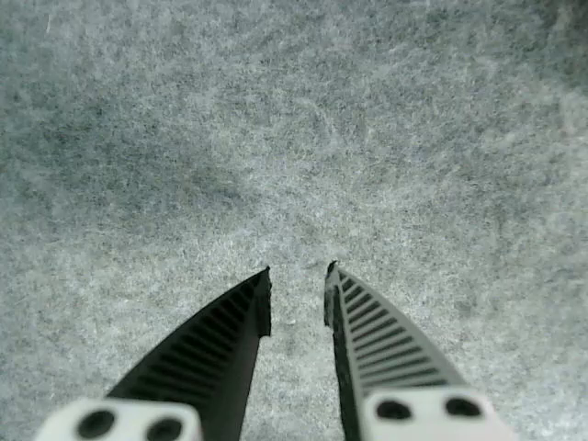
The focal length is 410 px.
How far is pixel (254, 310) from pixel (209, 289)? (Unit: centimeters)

Between pixel (254, 310) and pixel (209, 289), the distance is 6.3 cm.

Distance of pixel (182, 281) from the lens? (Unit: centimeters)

The range from the camera to pixel (182, 281) is 17.2 cm.

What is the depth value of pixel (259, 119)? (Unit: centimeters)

From the lens, pixel (259, 119) is about 15.3 cm away.

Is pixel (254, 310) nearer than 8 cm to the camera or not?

No.

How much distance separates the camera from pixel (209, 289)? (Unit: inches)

The estimated depth of pixel (209, 289) from the camera is 6.8 in.

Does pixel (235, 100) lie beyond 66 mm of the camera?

Yes.

